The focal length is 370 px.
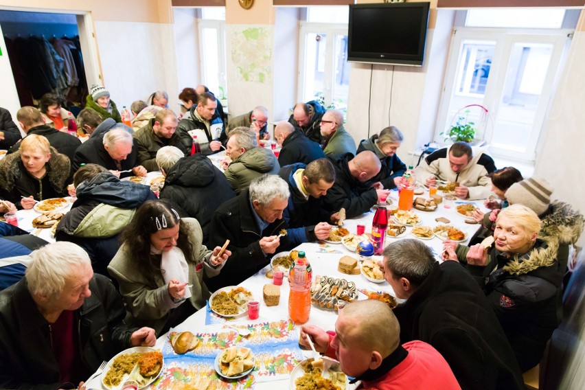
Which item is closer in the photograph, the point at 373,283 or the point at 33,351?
the point at 33,351

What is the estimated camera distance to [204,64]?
8.65m

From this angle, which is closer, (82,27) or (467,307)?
(467,307)

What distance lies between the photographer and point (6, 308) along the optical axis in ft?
5.62

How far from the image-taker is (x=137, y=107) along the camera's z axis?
257 inches

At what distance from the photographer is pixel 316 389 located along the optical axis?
178cm

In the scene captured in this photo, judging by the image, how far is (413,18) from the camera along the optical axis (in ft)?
16.2

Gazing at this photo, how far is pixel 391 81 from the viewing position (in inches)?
217

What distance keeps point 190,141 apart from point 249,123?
3.82 ft

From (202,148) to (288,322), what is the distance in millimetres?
3593

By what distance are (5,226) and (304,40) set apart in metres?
5.75

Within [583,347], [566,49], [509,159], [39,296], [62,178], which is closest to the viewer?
[39,296]

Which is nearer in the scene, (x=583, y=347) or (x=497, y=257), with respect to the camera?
(x=583, y=347)

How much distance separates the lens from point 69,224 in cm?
250

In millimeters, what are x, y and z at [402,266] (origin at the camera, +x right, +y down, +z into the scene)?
(620, 406, 2086)

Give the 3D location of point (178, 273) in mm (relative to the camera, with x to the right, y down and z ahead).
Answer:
(-701, 485, 2273)

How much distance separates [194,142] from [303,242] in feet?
9.52

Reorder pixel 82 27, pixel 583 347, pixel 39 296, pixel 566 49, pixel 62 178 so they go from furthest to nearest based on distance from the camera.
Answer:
pixel 82 27, pixel 566 49, pixel 62 178, pixel 583 347, pixel 39 296

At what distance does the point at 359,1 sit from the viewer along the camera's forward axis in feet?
17.8

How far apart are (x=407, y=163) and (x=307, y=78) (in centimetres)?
285

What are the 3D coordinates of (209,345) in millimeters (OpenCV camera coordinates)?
(-453, 822, 2020)

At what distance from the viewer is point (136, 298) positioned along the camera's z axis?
86.0 inches

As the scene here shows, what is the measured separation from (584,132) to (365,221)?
281cm
